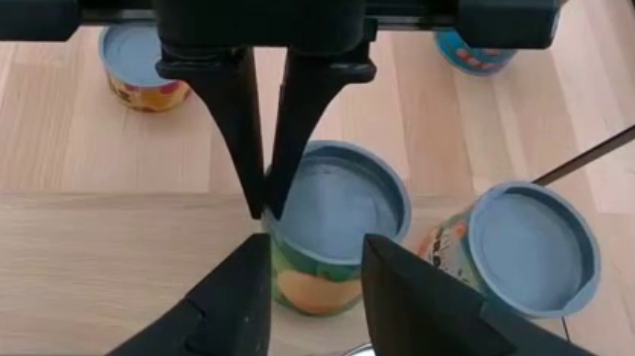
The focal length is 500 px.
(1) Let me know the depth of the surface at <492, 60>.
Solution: 39.4 cm.
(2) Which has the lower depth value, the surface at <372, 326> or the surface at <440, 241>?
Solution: The surface at <372, 326>.
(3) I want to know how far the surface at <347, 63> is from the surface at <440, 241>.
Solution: 12.9 cm.
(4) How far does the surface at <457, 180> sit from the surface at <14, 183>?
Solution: 29.7 cm.
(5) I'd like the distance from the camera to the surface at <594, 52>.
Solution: 44.7 cm.
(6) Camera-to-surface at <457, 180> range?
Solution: 36.5 cm.
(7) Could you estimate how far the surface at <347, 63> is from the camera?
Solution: 16.7 cm.
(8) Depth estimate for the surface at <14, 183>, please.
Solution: 29.0 cm.
